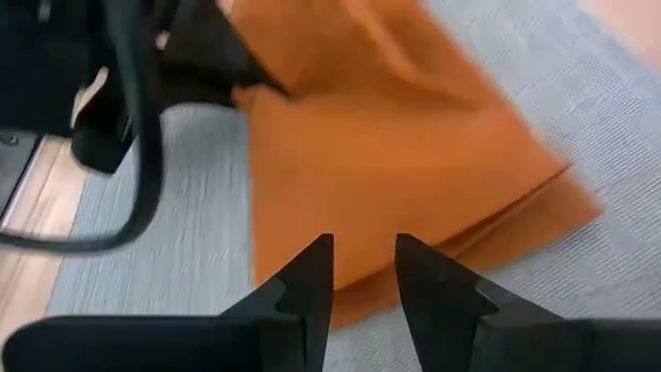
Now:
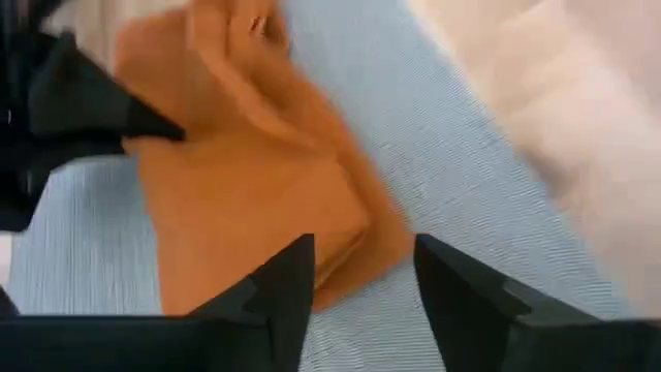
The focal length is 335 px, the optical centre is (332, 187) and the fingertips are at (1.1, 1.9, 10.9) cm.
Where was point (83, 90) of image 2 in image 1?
[211, 28]
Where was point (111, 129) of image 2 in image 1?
[227, 75]
